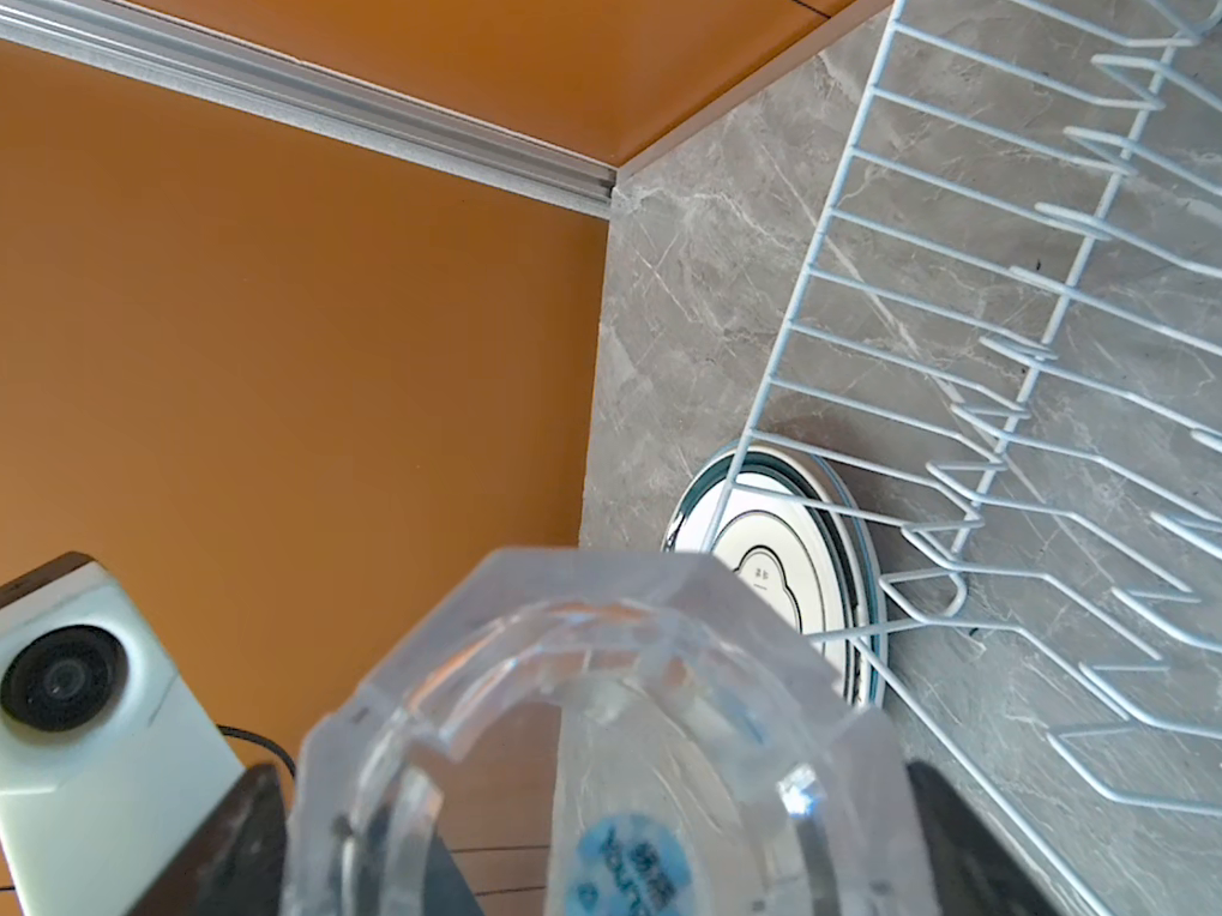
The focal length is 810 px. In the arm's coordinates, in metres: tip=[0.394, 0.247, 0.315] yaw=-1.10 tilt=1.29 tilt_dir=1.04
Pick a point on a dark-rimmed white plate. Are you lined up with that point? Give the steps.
Dark-rimmed white plate: pixel (780, 541)
Going straight down, the gripper lands at: (583, 809)
Error right in the picture ≈ -0.261 m, after correcting for the viewing angle (in raw pixels, the point is right of the landing spot)
Error up in the picture ≈ 0.119 m
Picture right, in the arm's axes = (cos(yaw), sin(yaw)) = (cos(-1.10), sin(-1.10)) = (0.454, -0.891)
Picture up, in the arm's axes = (-sin(yaw), cos(yaw)) = (0.891, 0.454)
Move = error right × picture right + error up × picture up = -0.261 × (0.454, -0.891) + 0.119 × (0.891, 0.454) = (-0.012, 0.287) m
New position = tip + move = (0.394, 0.247) + (-0.012, 0.287) = (0.382, 0.534) m
Length of the move = √((-0.012)² + 0.287²) = 0.287 m
Lined up (within 0.02 m)? 0.287 ≥ 0.02, so no
